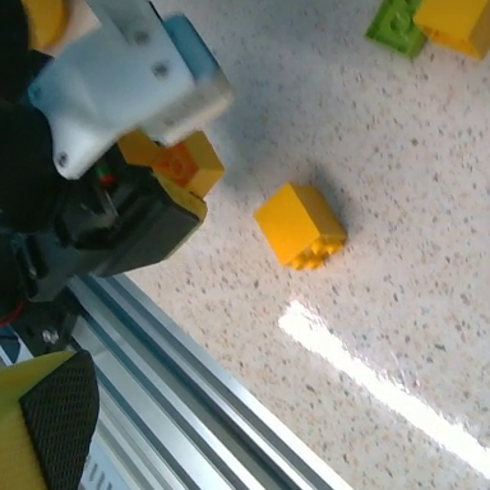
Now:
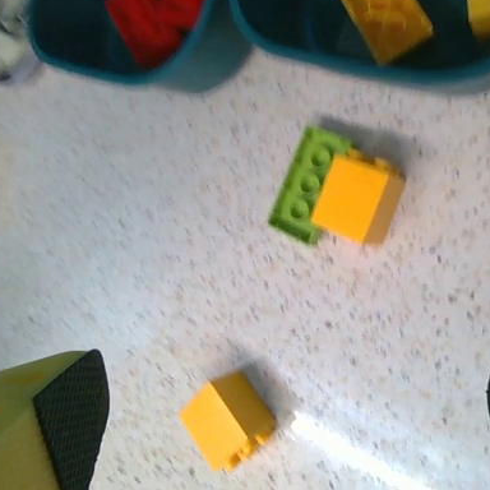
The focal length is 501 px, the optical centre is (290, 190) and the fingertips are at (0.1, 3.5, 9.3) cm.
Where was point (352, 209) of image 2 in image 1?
[460, 4]
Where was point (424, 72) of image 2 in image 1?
out of view
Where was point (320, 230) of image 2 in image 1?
[419, 44]
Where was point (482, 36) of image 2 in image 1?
out of view
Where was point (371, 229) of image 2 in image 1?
[475, 31]
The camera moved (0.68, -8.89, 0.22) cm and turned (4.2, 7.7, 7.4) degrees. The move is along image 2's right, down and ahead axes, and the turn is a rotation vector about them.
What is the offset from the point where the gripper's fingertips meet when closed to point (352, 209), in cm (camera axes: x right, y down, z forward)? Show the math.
Same point in image 1: (460, 4)
Lens distortion: small
Without the rotation = (460, 4) rotated by (-4.2, -7.7, -7.4) degrees = (363, 35)
Parallax in y = 35 - 209 = -174 px
Pixels from centre = 35 - 190 = -155 px
Depth = (focal length * move down - pixels from centre * move ahead) / parallax = (501 * (-8.89) - (-155) * 0.22) / (-174) = (-4453.89 - (-34.1)) / (-174) = -4419.79 / (-174) = 25.4 cm
Right of the camera = (x - centre x) * depth / focal length = (352 - 290) * 25.4 / 501 = 3.1 cm
Down from the camera = (y - centre y) * depth / focal length = (209 - 190) * 25.4 / 501 = 1.0 cm
From the fingertips = (right, down, depth) - fingertips = (3.1, 1.0, 25.4) - (0.1, 3.5, 9.3) = (3.0, -2.5, 16.1) cm
Between the fingers? no
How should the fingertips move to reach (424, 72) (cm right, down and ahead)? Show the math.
Same point in image 1: out of view, so can't triangulate
Depth by eye: about 20.6 cm
Right of the camera = (x - centre x) * depth / focal length = (424 - 290) * 20.6 / 501 = 5.5 cm
Down from the camera = (y - centre y) * depth / focal length = (72 - 190) * 20.6 / 501 = -4.9 cm
From the fingertips = (right, down, depth) - fingertips = (5.5, -4.9, 20.6) - (0.1, 3.5, 9.3) = (5.4, -8.4, 11.3) cm
Between the fingers? no
